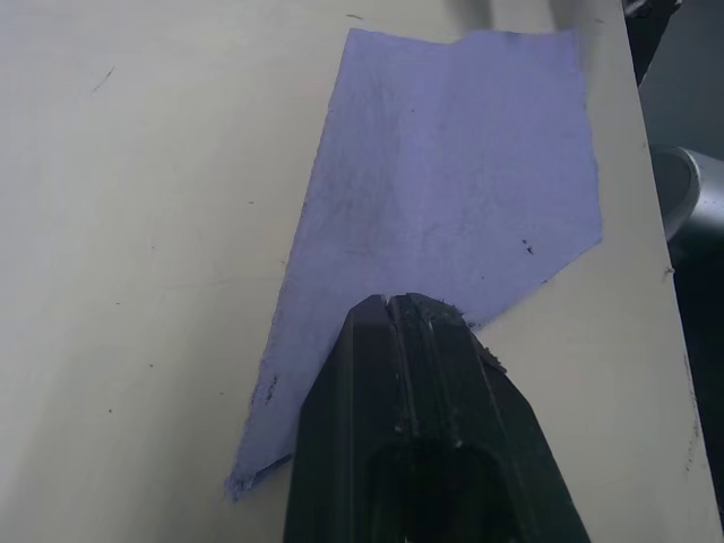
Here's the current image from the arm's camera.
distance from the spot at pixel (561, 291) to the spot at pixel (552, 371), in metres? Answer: approx. 0.019 metres
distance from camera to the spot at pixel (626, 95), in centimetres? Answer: approx. 13.9 centimetres
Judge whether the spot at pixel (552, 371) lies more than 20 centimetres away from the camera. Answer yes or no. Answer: no
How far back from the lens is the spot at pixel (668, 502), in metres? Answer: approx. 0.091 metres
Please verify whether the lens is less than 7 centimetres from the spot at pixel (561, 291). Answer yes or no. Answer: no
